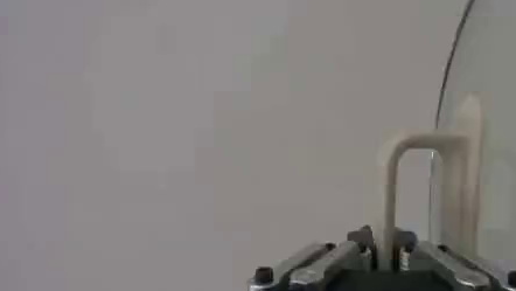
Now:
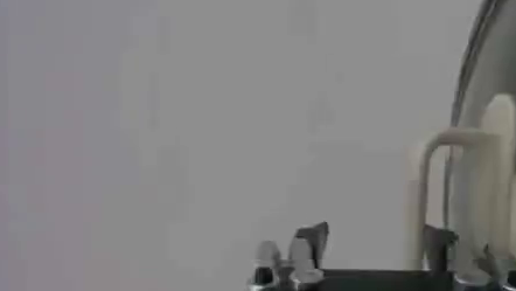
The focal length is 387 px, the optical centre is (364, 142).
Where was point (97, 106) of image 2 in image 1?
out of view
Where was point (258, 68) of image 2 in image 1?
out of view
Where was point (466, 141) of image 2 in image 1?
moved
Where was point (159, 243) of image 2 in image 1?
[279, 2]
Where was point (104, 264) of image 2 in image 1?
[229, 19]
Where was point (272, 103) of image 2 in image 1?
out of view
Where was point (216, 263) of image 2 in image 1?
[331, 25]
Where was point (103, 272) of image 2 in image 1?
[228, 27]
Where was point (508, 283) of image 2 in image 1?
on the gripper
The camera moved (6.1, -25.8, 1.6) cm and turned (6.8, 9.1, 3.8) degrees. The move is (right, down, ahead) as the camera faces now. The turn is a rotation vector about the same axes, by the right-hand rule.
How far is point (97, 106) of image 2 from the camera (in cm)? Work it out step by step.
In image 1: out of view, so can't triangulate
Depth by eye: about 50.3 cm
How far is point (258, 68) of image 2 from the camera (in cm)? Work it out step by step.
In image 1: out of view, so can't triangulate
Depth by eye: about 52.3 cm
